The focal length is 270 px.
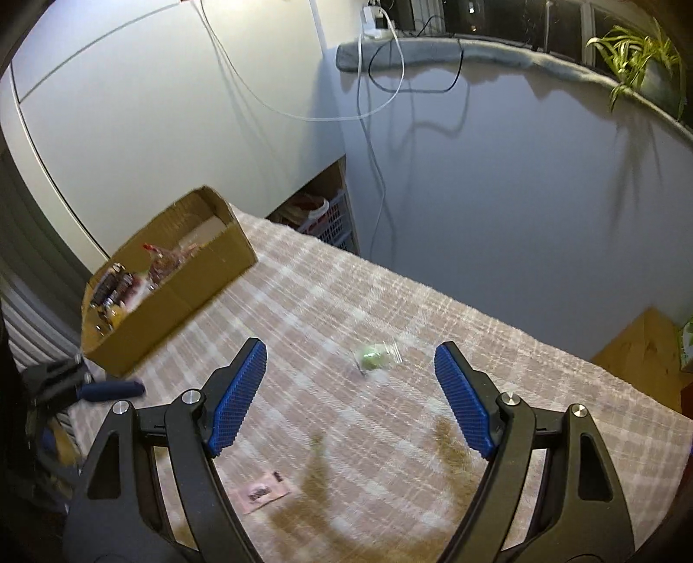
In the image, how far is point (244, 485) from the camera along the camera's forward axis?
0.486ft

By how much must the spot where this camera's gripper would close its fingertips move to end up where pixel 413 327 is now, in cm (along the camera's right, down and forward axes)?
(5.4, 0.9, 8.8)

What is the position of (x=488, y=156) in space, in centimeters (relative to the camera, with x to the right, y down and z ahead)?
(29.3, -24.6, 46.5)

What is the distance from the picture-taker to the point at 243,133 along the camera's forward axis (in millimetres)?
445

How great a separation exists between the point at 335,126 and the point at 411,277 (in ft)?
1.86

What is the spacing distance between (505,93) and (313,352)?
1.721 ft

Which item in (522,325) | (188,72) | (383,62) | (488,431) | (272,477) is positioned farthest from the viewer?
(522,325)

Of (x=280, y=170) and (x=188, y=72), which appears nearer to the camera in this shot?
(x=188, y=72)

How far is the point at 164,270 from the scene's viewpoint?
24.6 centimetres

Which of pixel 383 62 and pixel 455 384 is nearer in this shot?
pixel 455 384

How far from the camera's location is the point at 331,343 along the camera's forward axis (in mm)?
222

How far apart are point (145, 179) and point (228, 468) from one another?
16.88 inches

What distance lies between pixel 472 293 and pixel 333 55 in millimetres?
791

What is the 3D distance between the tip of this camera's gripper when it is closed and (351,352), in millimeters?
89

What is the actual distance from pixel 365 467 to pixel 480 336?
0.450 ft

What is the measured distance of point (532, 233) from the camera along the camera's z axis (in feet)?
1.67

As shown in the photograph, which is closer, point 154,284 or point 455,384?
point 455,384

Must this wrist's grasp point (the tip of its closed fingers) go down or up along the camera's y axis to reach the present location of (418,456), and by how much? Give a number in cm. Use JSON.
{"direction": "down", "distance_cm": 9.2}

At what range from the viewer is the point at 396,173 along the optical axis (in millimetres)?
657

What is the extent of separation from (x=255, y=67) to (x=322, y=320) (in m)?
0.50

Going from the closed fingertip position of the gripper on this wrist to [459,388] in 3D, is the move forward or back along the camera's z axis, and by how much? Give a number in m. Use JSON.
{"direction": "back", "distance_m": 0.045}

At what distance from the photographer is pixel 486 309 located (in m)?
0.79

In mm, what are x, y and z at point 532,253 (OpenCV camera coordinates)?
(450, -49, 542)

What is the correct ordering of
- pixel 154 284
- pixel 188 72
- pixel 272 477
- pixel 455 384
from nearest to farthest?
1. pixel 455 384
2. pixel 272 477
3. pixel 154 284
4. pixel 188 72

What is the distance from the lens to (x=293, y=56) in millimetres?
432

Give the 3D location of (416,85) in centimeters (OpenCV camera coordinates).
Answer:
(14.1, -39.3, 44.3)

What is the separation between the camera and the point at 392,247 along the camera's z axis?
0.89 metres
